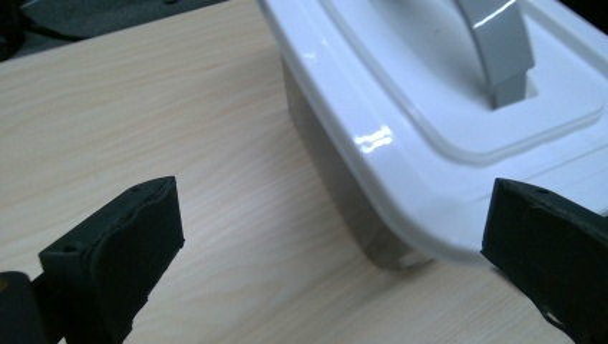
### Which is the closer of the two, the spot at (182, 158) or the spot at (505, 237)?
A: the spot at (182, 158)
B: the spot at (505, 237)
B: the spot at (505, 237)

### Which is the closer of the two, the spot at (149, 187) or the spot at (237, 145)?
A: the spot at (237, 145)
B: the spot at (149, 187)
B: the spot at (149, 187)

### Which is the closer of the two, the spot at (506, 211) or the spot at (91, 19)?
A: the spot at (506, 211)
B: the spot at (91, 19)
A: the spot at (506, 211)

